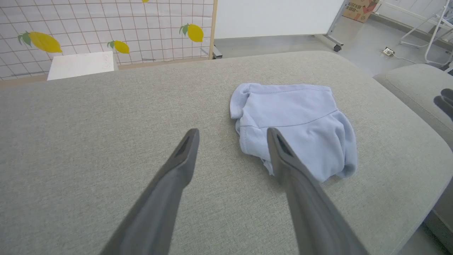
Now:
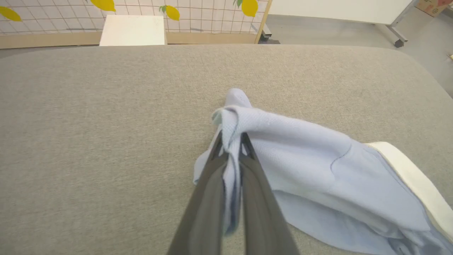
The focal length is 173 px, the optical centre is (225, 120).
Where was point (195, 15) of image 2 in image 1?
[145, 47]
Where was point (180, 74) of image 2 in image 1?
[113, 94]
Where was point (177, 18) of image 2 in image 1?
[127, 51]
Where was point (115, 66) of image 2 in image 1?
[47, 96]
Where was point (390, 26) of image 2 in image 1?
[326, 35]
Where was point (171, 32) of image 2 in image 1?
[123, 64]
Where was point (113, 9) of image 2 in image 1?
[59, 50]
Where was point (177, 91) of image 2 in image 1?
[109, 109]
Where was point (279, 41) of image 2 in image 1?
hidden
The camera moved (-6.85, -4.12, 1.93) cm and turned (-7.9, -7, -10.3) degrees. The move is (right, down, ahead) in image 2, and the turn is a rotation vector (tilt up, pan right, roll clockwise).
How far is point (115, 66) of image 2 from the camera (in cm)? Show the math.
Same point in image 1: (47, 96)
Lens distortion: too large to triangulate
Depth by eye: about 27.8 cm
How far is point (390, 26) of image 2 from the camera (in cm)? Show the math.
Same point in image 1: (326, 35)
Lens distortion: too large to triangulate
Depth by eye: about 124.9 cm
